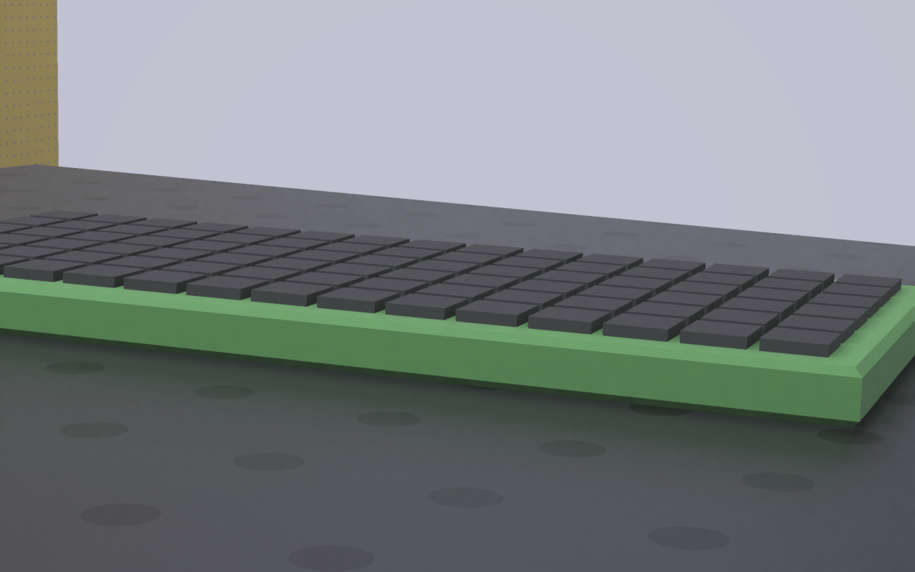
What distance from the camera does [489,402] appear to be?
0.43 meters

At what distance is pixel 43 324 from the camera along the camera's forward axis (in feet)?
1.61

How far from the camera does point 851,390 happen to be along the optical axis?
41.3cm

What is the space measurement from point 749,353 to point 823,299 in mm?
67

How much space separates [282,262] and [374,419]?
12.3 cm

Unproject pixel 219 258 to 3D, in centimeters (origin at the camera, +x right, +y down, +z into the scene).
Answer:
(-6.8, -0.8, 53.0)

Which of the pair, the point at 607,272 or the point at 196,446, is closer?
the point at 196,446

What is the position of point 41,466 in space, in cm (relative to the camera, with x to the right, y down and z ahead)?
(-8.2, 3.6, 36.6)

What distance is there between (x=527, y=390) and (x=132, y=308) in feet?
0.36

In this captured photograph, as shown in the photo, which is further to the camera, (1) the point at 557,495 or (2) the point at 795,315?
(2) the point at 795,315

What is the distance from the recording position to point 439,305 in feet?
1.51

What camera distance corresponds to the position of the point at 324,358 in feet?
1.51

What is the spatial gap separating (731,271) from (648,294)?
5.0 centimetres

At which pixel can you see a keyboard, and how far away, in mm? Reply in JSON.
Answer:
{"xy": [465, 313], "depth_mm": 456}

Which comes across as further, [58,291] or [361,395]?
[58,291]

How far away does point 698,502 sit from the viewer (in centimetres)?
35.3

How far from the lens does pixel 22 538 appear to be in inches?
12.56

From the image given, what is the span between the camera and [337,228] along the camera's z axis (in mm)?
729
